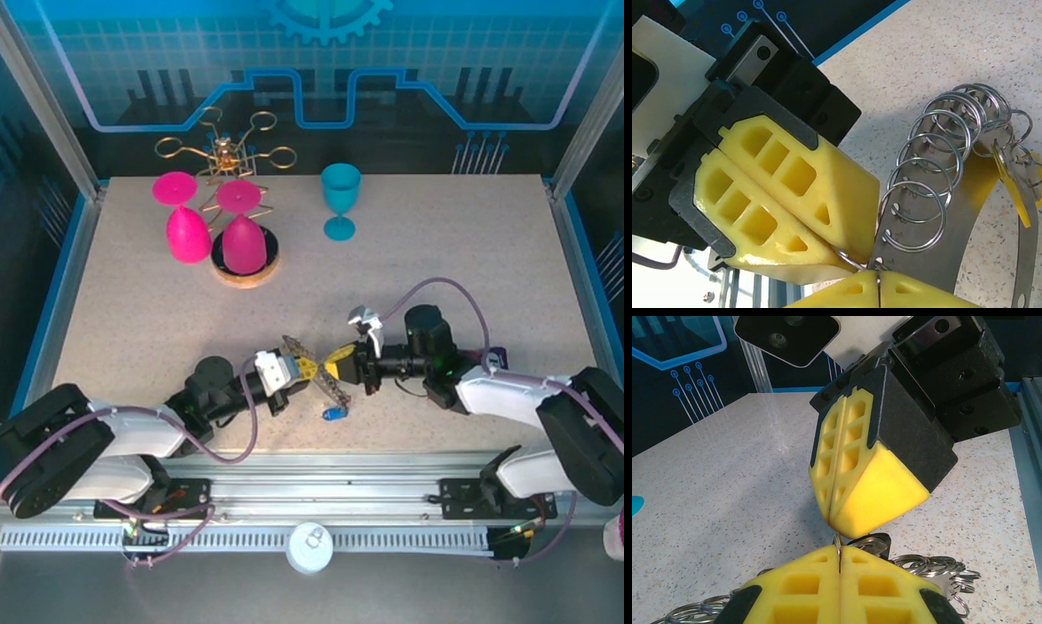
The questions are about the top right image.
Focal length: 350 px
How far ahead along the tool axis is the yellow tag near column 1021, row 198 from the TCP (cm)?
It's 6.7 cm.
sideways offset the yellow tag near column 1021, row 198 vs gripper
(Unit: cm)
6.5 cm to the right, roughly.
